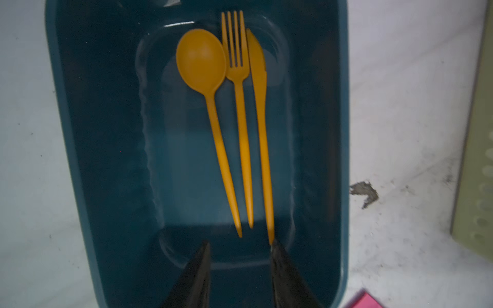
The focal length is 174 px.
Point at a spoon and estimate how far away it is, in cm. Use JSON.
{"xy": [201, 58], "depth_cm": 14.2}
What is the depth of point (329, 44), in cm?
10.3
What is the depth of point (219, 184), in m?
0.17
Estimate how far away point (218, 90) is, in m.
0.16
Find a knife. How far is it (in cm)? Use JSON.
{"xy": [260, 106], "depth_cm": 15.9}
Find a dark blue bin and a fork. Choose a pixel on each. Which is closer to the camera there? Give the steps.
Dark blue bin: at (61, 106), depth ≈ 9.7 cm
Fork: at (238, 67), depth ≈ 15.4 cm
Comparison: 9.7 < 15.4
Closer: dark blue bin
